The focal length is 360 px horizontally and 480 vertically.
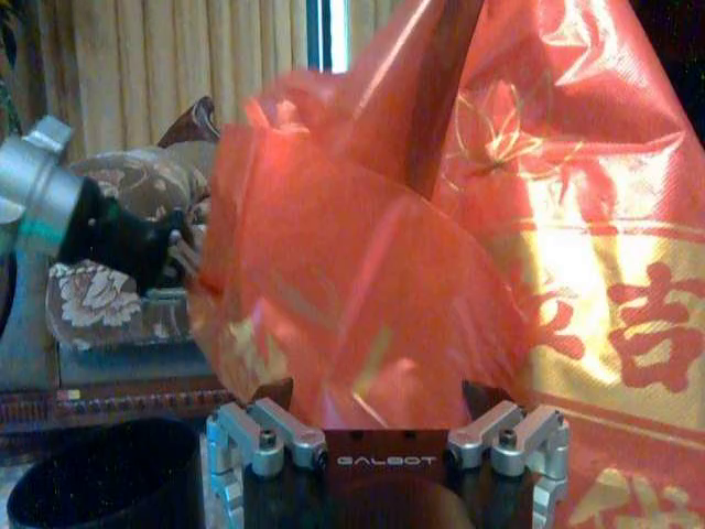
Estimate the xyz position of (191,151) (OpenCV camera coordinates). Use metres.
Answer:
(-0.808, -0.440, 1.739)

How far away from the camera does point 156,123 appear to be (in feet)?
7.543

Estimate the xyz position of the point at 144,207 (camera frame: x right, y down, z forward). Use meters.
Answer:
(-0.601, -0.136, 1.010)

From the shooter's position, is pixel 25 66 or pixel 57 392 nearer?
pixel 57 392

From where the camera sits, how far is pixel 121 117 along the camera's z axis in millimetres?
2257

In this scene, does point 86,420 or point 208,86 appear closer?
point 86,420

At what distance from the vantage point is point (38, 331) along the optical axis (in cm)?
91.8

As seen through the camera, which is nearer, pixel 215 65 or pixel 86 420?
pixel 86 420

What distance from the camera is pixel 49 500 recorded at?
20.04 inches

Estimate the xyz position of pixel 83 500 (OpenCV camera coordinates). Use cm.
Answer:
(-42.5, 26.6, 55.1)

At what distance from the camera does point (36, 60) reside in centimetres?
209.6

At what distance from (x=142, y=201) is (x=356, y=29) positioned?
180.3 centimetres

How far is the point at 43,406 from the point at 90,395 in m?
0.115

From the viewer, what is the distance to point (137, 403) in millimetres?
971

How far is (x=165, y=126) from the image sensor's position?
2.312m

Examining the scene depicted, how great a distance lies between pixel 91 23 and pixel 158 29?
1.200ft

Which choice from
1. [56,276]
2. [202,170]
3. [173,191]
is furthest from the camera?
[202,170]

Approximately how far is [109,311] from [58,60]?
2.001 m

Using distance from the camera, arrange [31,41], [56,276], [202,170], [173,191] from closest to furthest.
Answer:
[56,276]
[173,191]
[202,170]
[31,41]

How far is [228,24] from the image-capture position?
223.5 cm

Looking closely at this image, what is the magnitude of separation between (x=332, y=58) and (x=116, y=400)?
2053mm

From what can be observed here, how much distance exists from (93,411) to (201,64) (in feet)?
6.026

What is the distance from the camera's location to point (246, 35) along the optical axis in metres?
2.256
